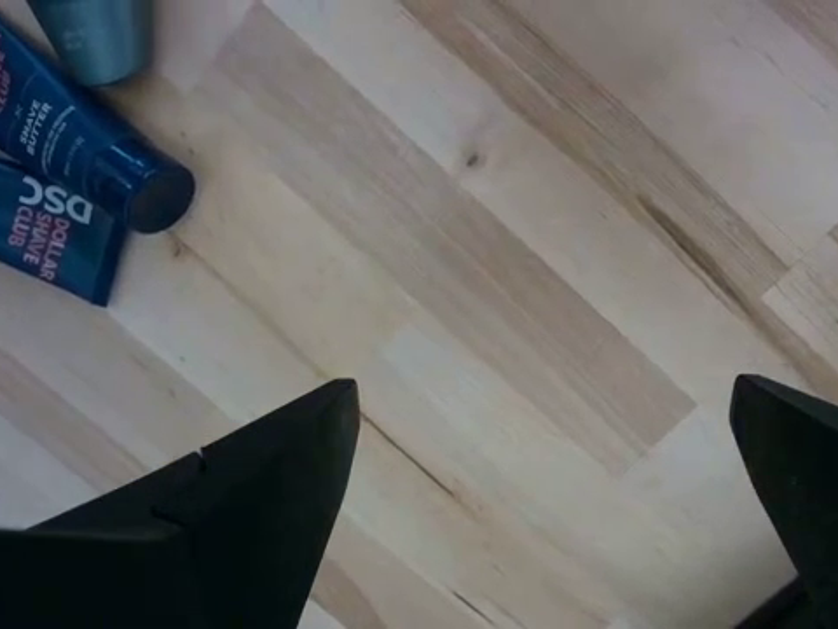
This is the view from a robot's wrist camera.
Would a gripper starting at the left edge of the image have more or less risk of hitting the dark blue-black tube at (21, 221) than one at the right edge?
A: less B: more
B
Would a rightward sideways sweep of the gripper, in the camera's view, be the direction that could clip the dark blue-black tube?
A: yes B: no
B
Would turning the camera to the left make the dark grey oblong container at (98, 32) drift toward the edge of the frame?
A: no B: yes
A
